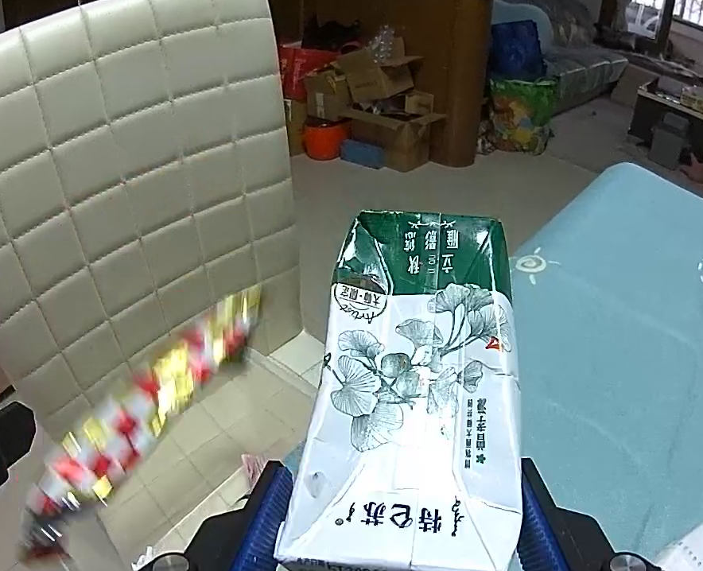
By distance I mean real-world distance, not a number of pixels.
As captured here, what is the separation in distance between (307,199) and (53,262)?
1.66 meters

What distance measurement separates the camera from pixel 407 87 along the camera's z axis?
83.99 inches

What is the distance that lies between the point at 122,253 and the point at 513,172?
211.8 centimetres

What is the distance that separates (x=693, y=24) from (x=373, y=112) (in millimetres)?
4579

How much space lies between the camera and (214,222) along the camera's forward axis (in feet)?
1.74

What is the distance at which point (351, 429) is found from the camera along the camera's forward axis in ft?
0.36

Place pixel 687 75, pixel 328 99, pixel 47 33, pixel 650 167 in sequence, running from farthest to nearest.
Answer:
pixel 687 75
pixel 650 167
pixel 328 99
pixel 47 33

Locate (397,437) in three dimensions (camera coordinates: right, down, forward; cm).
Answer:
(1.0, 3.5, 10.8)

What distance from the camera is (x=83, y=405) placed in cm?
48.1

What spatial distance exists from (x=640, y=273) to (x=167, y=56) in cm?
46.1

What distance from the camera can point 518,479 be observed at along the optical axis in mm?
96

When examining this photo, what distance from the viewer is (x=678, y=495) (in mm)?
181

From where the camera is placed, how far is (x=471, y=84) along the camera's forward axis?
207.8cm

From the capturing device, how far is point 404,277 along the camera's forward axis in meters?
0.14

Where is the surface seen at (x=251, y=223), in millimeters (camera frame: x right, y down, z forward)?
(-116, -73, 565)

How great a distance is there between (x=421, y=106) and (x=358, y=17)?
0.58 metres

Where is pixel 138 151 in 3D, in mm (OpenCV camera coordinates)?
(-209, -136, 439)

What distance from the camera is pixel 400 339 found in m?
0.12

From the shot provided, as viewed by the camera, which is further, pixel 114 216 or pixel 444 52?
pixel 444 52

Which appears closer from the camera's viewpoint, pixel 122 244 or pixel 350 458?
pixel 350 458

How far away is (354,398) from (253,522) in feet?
0.13

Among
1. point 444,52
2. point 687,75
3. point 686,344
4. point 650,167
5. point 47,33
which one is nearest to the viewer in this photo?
point 686,344

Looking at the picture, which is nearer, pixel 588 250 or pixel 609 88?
pixel 588 250
